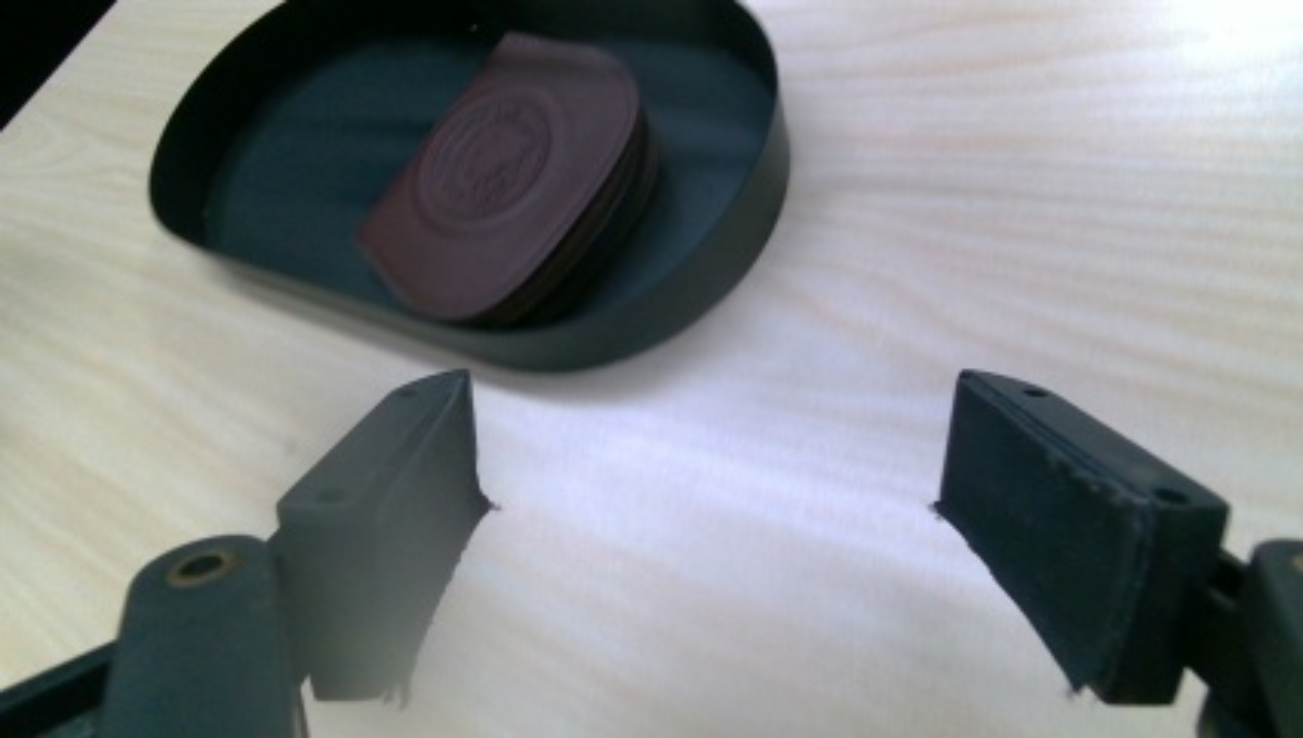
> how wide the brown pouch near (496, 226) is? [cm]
Around 10.3cm, I'd say.
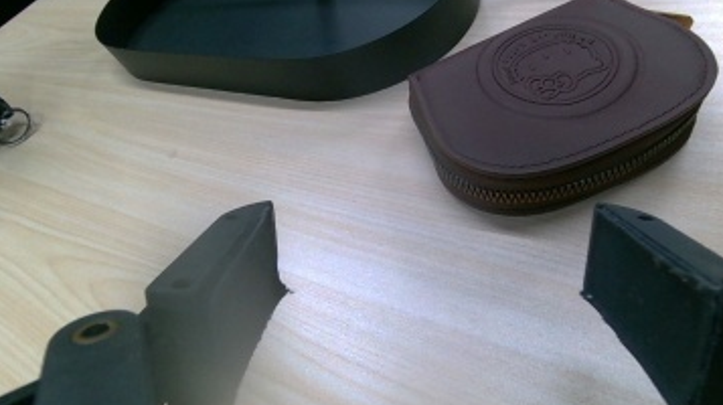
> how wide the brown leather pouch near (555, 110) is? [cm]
Around 10.8cm, I'd say.
